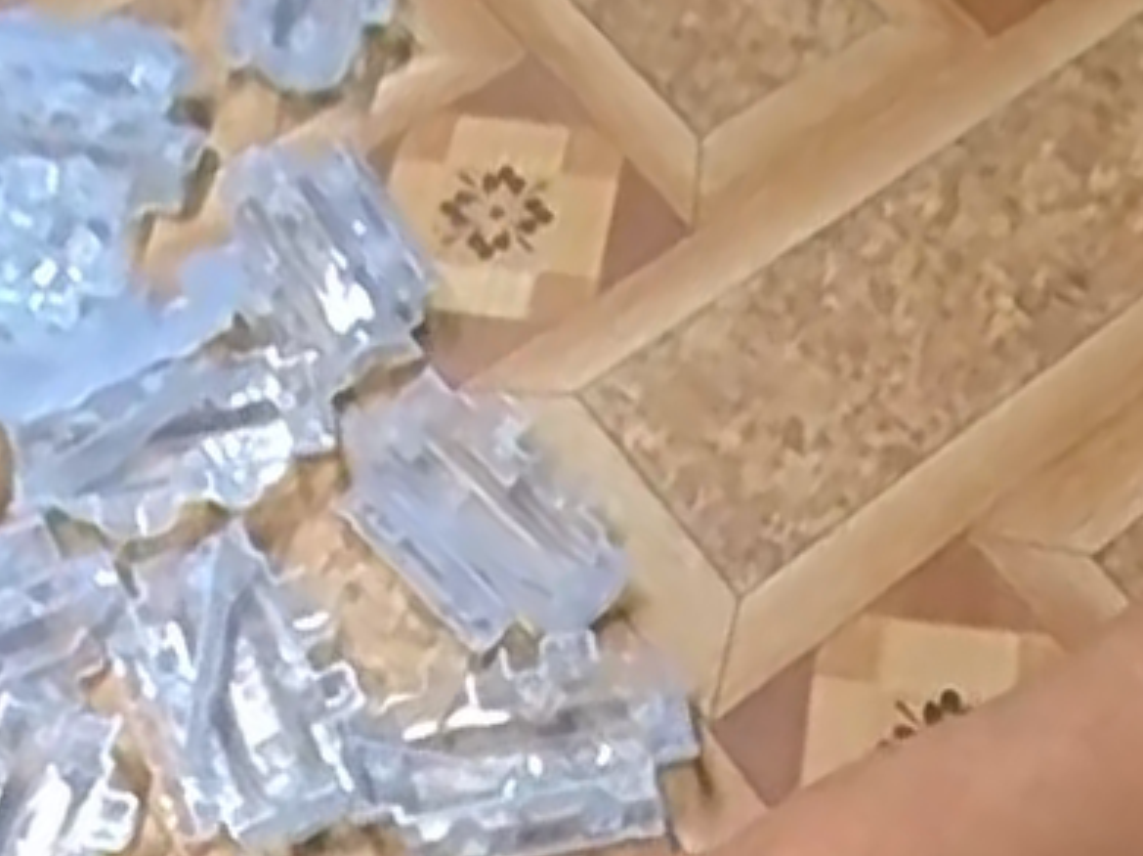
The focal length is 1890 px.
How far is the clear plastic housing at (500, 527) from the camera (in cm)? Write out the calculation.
Endpoints: (370, 401), (582, 631)
True size ≈ 6.8 cm
Apparent size = √((582 - 370)² + (631 - 401)²) = 313 px
Depth = focal length × true size / apparent size = 1890 × 6.8 / 313 = 41.1 cm
